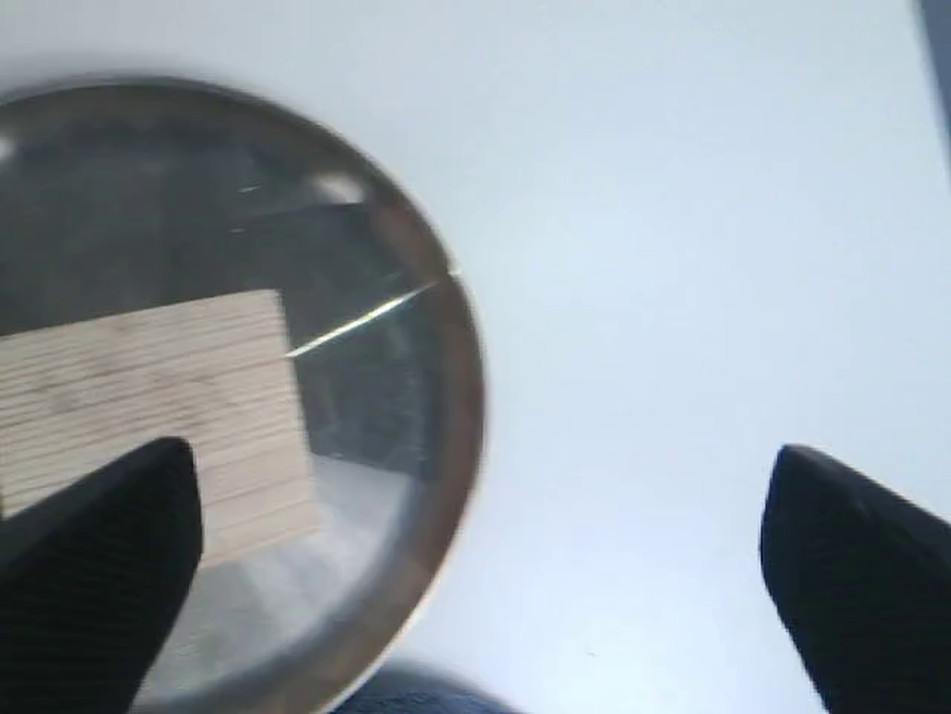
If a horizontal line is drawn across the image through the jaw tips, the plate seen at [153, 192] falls above it.
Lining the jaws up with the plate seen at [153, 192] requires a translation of 12.4 cm left and 2.2 cm up.
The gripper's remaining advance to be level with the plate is 18.7 cm.
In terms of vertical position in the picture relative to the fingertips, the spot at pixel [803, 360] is further up.
